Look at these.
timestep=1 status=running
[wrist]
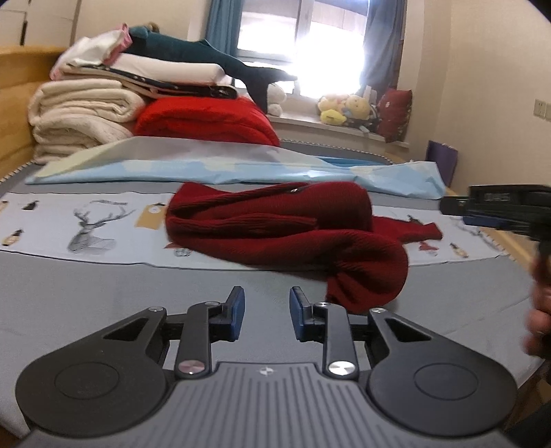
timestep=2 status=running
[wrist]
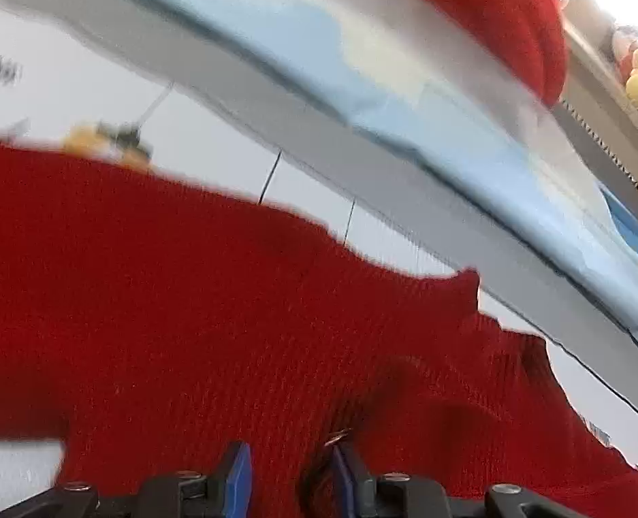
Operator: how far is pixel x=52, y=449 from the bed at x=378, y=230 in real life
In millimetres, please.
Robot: 288mm.
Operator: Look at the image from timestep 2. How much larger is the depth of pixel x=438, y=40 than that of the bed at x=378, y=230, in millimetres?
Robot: 163mm.
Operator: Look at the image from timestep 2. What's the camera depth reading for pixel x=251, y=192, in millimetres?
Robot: 342mm.
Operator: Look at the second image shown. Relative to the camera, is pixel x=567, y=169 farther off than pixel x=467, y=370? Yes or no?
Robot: Yes.
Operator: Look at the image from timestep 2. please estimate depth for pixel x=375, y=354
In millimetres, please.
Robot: 304mm.
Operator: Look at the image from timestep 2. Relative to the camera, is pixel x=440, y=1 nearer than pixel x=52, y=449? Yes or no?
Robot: No.
